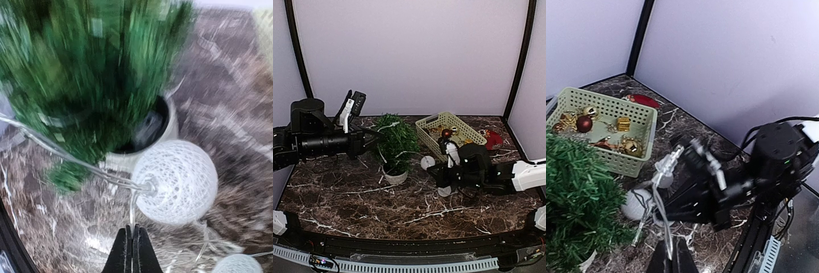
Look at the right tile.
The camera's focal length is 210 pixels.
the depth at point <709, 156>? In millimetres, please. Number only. 271
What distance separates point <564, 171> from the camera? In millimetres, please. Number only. 168
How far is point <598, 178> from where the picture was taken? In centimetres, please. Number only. 19.0
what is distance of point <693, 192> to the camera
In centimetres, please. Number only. 28.2
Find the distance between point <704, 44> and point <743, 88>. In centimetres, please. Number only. 22.0
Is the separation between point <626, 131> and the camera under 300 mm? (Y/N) N
